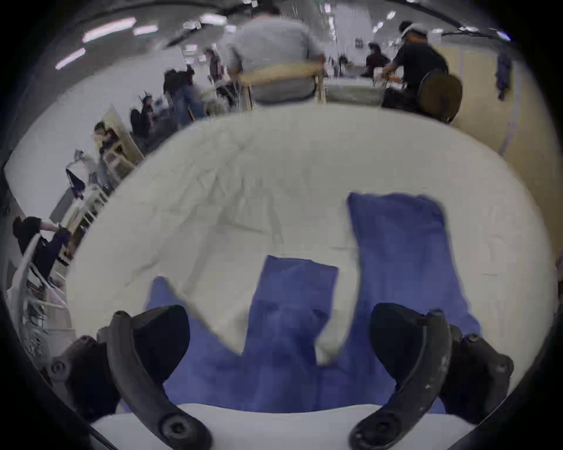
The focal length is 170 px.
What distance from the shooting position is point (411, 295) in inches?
5.84

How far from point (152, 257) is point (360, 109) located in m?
0.825

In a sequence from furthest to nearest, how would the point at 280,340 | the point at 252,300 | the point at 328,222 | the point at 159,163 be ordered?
the point at 159,163, the point at 328,222, the point at 252,300, the point at 280,340

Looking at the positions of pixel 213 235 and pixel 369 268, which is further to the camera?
pixel 213 235

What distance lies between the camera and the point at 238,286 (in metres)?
0.196

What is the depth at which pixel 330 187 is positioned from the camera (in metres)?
0.273

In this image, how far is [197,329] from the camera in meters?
0.166

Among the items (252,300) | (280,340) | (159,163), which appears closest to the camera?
(280,340)

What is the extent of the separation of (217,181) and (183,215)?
0.106 metres

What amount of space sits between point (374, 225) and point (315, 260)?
0.332 feet

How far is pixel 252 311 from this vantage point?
0.172m

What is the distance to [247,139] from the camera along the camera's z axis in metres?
0.460

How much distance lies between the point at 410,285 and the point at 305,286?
132mm

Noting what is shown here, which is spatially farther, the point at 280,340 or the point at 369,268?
the point at 369,268

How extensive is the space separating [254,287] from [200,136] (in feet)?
2.206

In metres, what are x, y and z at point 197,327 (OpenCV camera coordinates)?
(-0.106, 0.129, 0.168)

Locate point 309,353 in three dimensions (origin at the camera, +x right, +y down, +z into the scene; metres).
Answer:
(0.029, 0.130, 0.137)

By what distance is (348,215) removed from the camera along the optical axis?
0.766 feet

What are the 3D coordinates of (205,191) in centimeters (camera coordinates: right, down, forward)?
(-16.1, -7.2, 32.8)

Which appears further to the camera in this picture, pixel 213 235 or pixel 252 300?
pixel 213 235

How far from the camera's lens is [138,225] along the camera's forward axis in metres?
0.314

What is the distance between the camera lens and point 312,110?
0.560 metres

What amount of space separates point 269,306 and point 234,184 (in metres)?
0.244
